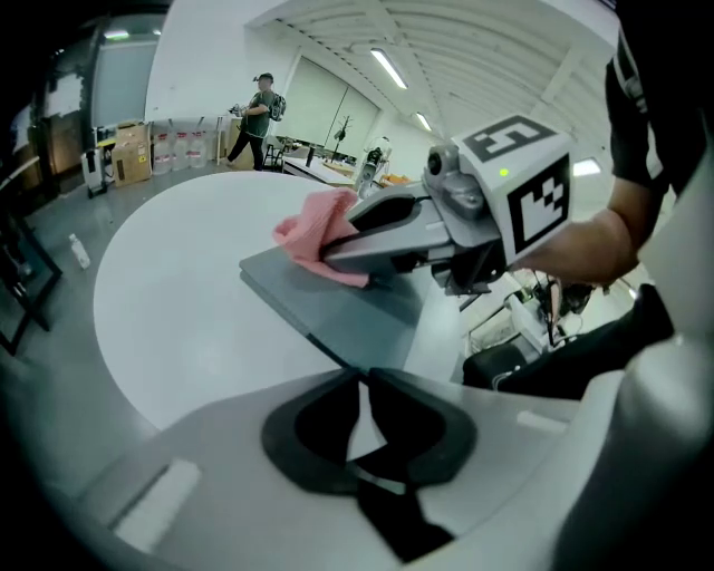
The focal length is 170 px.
If I'm looking through this camera, how far away is the notebook @ (x=334, y=307)? Use inches. Answer: Maybe 5.7 in.
Is it the cloth @ (x=318, y=229) or the spot at (x=285, y=294) that's closer to the camera? Answer: The cloth @ (x=318, y=229) is the nearer one.
Distance of the spot at (x=483, y=252) from the lens? Use inches. Answer: 3.8 in or so.
Give the depth of the spot at (x=262, y=166) relative to the camera. Use inches. Answer: That's 105.5 in.
